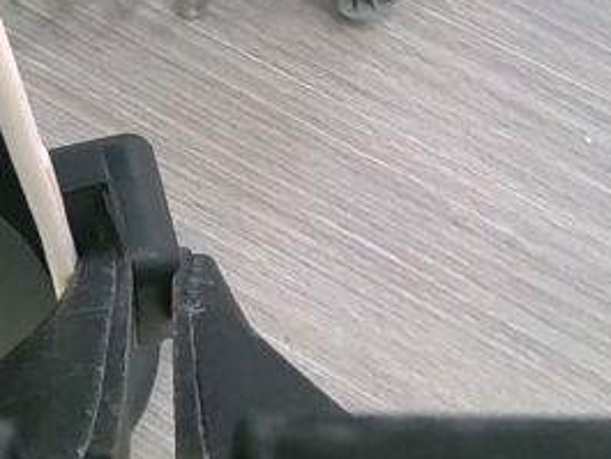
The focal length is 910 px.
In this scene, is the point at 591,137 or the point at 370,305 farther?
the point at 591,137

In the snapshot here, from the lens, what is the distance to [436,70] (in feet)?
1.301

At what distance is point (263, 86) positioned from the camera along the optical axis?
375 mm

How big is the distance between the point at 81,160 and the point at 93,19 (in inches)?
10.09

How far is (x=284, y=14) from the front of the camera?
393 mm

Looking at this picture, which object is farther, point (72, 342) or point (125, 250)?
point (125, 250)

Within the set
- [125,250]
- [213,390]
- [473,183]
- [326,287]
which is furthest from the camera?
[473,183]

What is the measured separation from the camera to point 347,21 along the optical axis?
0.398 m

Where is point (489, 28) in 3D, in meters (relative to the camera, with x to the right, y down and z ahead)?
(0.081, -0.090, 0.412)

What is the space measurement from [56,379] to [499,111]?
328 millimetres

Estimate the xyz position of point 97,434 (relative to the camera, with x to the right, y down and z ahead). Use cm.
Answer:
(-1.9, 1.9, 8.3)

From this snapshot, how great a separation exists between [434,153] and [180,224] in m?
0.110

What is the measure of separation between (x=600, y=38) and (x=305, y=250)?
17.8cm

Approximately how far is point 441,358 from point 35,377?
0.265 meters

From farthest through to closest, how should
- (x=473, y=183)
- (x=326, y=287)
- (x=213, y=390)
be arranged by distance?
(x=473, y=183)
(x=326, y=287)
(x=213, y=390)

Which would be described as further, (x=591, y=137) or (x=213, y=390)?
(x=591, y=137)

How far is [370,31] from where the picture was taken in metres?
0.398

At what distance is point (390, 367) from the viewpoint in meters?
0.337

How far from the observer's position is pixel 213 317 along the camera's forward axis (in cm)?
11.4

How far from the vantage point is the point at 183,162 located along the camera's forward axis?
1.157ft

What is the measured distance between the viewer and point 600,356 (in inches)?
14.06

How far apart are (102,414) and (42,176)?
33 mm

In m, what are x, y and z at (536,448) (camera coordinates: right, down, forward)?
(0.008, 0.008, 0.036)
